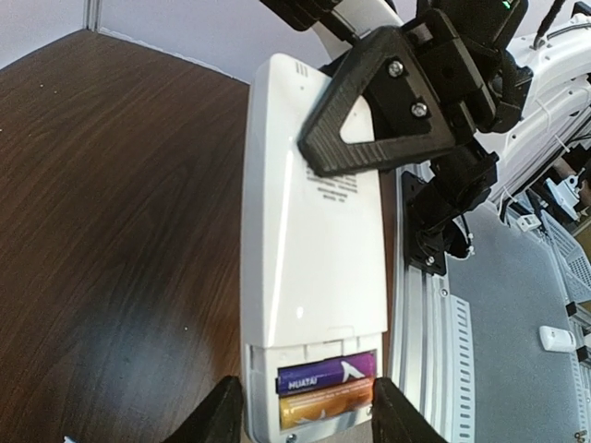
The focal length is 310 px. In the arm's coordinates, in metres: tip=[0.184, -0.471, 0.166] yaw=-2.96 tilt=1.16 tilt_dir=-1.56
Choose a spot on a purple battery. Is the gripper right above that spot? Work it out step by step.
Purple battery: pixel (342, 369)
Where the gripper would land: (306, 391)
Offset right in the picture ≈ 0.008 m
Offset up in the picture ≈ 0.007 m
Picture right, in the arm's axes = (cos(yaw), sin(yaw)) = (cos(-2.96), sin(-2.96)) = (-0.984, -0.181)
Picture up, in the arm's axes = (-sin(yaw), cos(yaw)) = (0.181, -0.984)
Move = offset right × picture right + offset up × picture up = 0.008 × (-0.984, -0.181) + 0.007 × (0.181, -0.984) = (-0.007, -0.008) m
Goal = tip + move = (0.184, -0.471) + (-0.007, -0.008) = (0.177, -0.479) m
Distance to move = √((-0.007)² + (-0.008)²) = 0.011 m
Lined up (within 0.02 m)? 0.011 < 0.02, so yes
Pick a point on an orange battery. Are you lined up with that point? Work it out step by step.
Orange battery: pixel (331, 401)
Where the gripper would land: (306, 391)
Offset right in the picture ≈ 0.007 m
Offset up in the picture ≈ -0.003 m
Picture right, in the arm's axes = (cos(yaw), sin(yaw)) = (cos(-2.96), sin(-2.96)) = (-0.984, -0.181)
Picture up, in the arm's axes = (-sin(yaw), cos(yaw)) = (0.181, -0.984)
Move = offset right × picture right + offset up × picture up = 0.007 × (-0.984, -0.181) + (-0.003) × (0.181, -0.984) = (-0.007, 0.002) m
Goal = tip + move = (0.184, -0.471) + (-0.007, 0.002) = (0.177, -0.469) m
Distance to move = √((-0.007)² + 0.002²) = 0.007 m
Lined up (within 0.02 m)? 0.007 < 0.02, so yes
